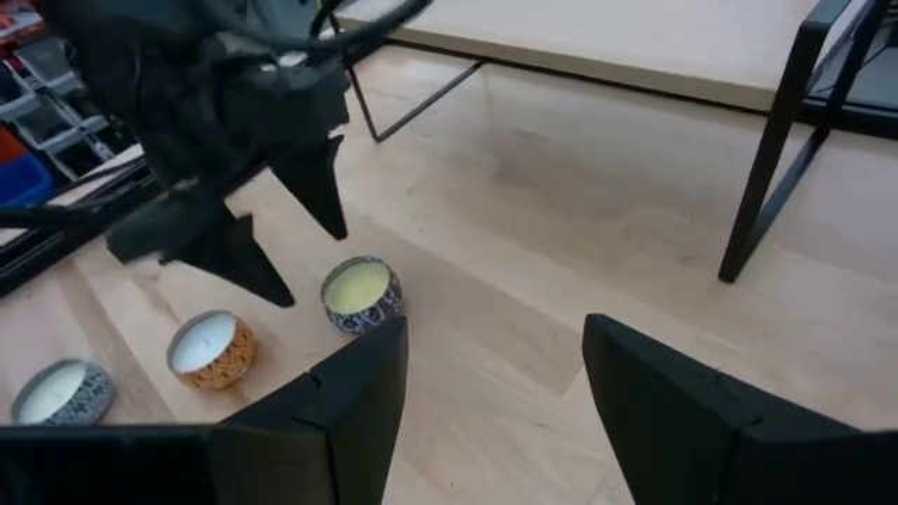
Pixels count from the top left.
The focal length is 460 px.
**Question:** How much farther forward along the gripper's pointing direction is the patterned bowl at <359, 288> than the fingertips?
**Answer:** 0.231 m

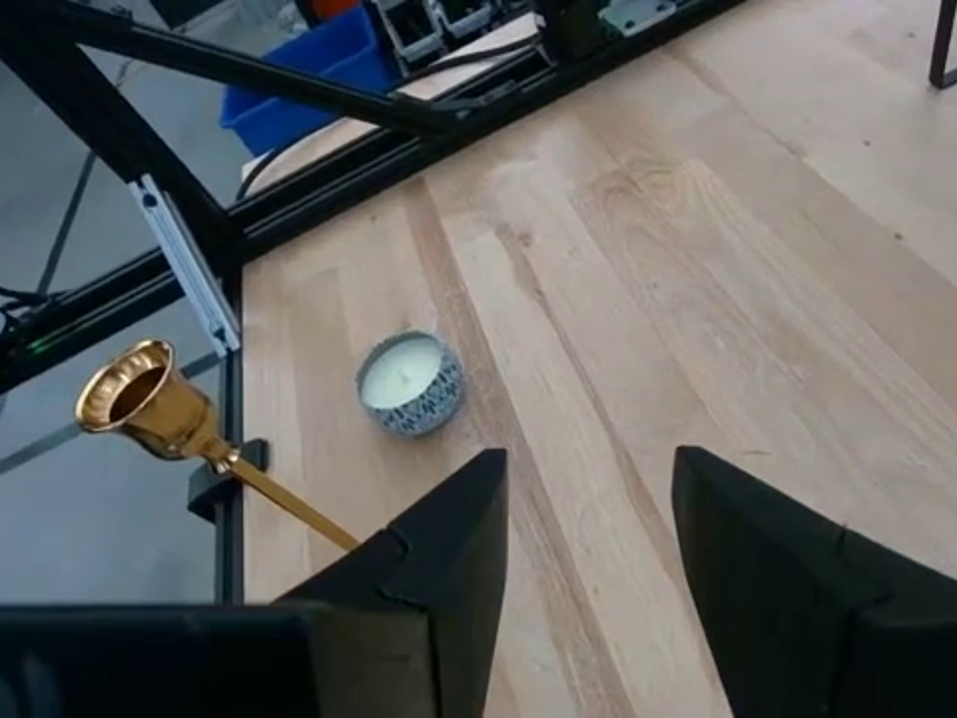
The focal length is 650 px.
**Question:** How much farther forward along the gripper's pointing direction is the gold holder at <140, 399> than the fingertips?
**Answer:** 0.080 m

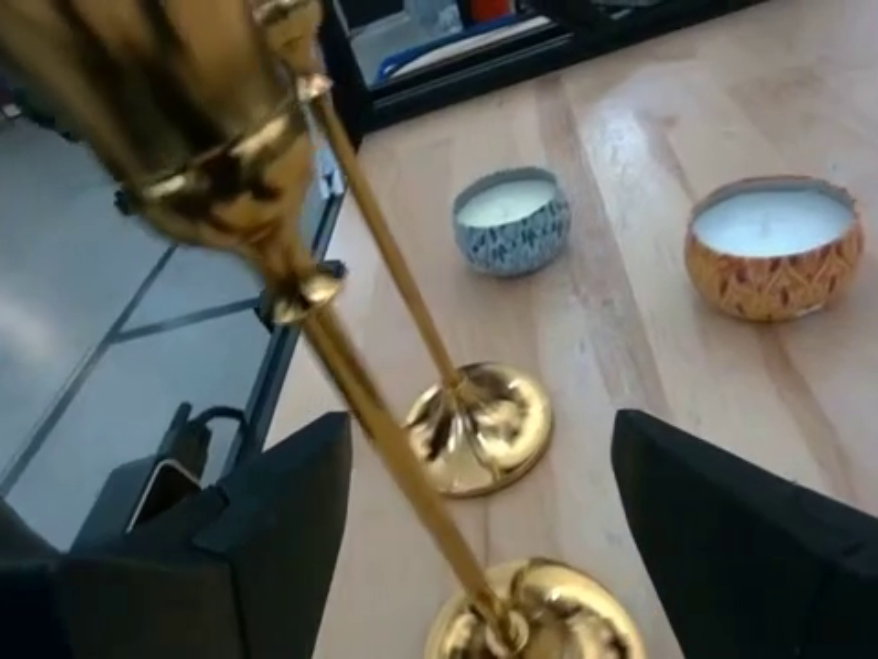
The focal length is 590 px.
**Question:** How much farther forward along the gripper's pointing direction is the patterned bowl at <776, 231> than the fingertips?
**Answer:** 0.127 m

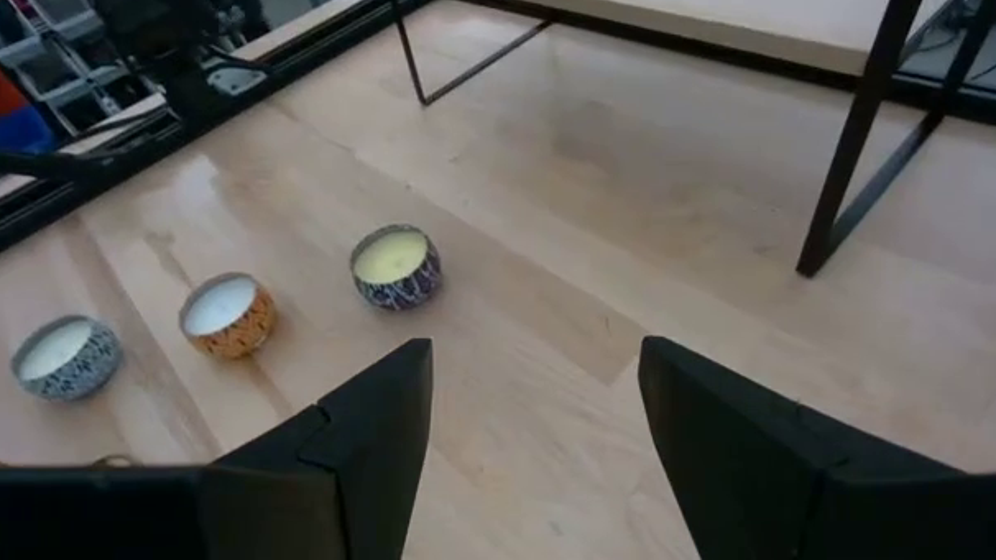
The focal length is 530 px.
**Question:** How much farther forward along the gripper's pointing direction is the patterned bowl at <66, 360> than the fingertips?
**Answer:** 0.224 m

